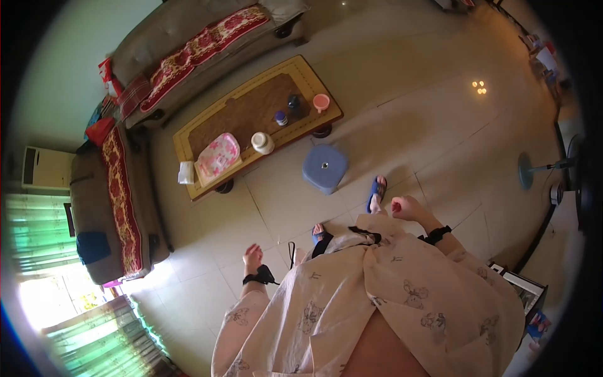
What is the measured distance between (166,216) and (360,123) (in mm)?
1897

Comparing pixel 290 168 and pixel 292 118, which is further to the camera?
pixel 290 168

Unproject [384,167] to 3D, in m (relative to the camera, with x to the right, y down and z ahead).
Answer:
(0.627, -0.134, 1.265)

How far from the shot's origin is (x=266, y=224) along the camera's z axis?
1424 millimetres

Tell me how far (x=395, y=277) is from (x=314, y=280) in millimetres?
120

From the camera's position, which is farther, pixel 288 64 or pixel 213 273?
pixel 213 273

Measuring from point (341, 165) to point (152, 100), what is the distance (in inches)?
64.17

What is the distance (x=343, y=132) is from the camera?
1360 mm

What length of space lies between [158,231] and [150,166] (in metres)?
0.700

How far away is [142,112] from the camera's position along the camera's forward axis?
3.998 ft

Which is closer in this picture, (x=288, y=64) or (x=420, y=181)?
(x=288, y=64)

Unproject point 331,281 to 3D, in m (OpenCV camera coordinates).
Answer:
(0.051, 0.137, 0.252)

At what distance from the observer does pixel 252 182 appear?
4.741ft

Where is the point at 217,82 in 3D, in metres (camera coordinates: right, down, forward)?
(-0.721, -0.952, 1.465)

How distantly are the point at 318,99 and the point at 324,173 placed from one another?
0.426 metres

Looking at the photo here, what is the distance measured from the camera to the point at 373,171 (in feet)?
4.169

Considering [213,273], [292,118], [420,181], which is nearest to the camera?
[292,118]

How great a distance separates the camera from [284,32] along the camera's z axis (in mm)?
1214

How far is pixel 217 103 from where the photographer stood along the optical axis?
3.651 ft

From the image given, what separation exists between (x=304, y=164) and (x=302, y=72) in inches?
22.80

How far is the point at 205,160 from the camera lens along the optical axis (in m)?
1.073

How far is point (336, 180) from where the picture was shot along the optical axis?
1.193 meters

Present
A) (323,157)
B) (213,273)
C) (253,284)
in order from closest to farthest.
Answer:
(253,284)
(323,157)
(213,273)
